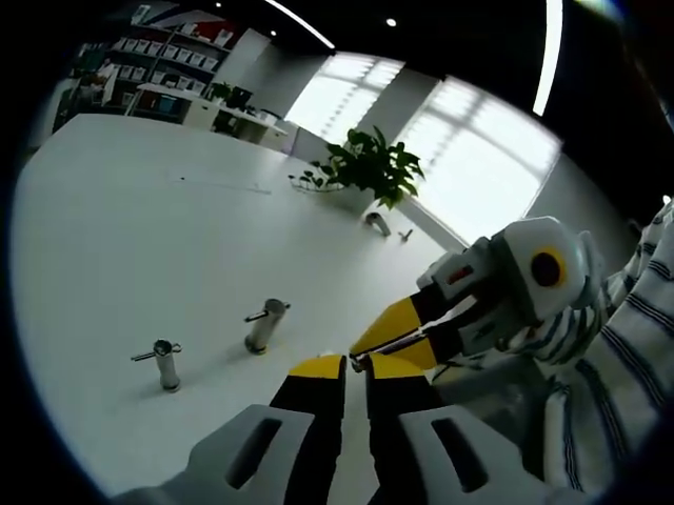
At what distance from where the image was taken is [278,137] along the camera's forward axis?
2.684 metres

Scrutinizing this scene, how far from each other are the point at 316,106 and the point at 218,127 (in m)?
1.656

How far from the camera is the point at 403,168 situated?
828 millimetres

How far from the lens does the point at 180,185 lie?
32.3cm

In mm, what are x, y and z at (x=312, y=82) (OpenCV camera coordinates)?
(-722, -3212, 3103)

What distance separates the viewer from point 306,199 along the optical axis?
69.4cm

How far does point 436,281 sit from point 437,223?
2.309 m

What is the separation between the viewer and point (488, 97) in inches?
69.11

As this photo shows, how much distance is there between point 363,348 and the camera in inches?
4.88

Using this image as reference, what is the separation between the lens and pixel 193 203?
31.2 cm

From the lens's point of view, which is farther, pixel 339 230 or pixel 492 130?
pixel 492 130

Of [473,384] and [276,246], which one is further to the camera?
[276,246]

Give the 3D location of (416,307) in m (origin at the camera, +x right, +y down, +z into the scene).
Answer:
(0.040, 0.030, 0.131)

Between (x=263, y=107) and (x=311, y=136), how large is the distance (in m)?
3.798

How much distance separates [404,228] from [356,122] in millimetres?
2267

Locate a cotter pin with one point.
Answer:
(378, 350)

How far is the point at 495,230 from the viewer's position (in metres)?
1.981

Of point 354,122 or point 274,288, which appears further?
point 354,122
